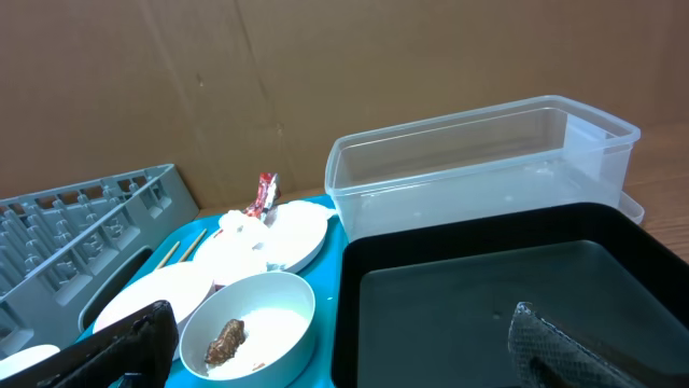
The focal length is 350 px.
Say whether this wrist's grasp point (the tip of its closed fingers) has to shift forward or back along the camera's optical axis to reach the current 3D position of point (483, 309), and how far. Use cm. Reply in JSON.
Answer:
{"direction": "forward", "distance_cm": 21.3}

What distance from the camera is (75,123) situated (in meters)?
0.629

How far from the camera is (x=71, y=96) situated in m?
0.605

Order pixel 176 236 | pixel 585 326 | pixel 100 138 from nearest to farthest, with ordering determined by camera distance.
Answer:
pixel 585 326, pixel 176 236, pixel 100 138

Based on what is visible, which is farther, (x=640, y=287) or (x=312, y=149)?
(x=312, y=149)

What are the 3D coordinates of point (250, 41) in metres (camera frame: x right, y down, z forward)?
(-0.142, -0.236, 0.544)

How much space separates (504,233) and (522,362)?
11.86 inches

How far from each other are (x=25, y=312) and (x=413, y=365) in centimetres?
38.3

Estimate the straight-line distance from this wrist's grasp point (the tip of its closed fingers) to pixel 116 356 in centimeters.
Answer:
5.2

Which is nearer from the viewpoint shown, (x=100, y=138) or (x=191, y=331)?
(x=191, y=331)

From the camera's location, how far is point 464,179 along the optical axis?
370 millimetres

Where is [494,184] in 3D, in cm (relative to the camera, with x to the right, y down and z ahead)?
(16.2, -0.8, 36.8)

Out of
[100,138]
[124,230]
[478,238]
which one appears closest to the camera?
[478,238]

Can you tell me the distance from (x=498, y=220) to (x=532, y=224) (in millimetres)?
34

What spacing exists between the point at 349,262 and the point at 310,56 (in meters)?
0.343

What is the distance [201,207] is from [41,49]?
365 mm

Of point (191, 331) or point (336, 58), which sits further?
point (336, 58)

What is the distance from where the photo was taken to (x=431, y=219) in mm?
390

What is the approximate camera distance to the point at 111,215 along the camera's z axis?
475 mm

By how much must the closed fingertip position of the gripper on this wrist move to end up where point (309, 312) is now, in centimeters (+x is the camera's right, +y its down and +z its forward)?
(-2.9, 7.4, 22.2)

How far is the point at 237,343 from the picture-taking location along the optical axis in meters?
0.320

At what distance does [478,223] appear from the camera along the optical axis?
35.8cm

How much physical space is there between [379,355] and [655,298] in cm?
22.6

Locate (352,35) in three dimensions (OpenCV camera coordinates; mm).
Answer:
(17, -239, 530)

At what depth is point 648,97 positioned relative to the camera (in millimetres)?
543

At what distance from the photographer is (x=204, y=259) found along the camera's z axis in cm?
46.5

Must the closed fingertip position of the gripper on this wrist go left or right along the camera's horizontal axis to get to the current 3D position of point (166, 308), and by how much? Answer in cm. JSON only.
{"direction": "left", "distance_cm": 4.6}
